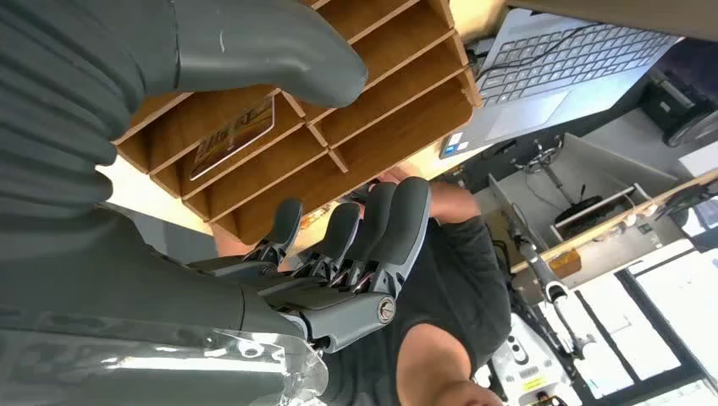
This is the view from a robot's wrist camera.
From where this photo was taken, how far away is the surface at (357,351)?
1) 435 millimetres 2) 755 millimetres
2)
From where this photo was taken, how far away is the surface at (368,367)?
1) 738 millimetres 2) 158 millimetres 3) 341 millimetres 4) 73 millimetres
1)
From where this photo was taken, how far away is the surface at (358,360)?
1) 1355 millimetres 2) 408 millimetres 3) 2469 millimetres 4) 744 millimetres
4)
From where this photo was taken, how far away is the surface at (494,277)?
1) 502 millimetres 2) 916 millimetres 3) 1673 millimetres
2)
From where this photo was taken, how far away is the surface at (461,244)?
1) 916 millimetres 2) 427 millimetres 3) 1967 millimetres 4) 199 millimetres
1)
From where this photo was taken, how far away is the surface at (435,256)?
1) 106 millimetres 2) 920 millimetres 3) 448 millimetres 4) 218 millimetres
2)
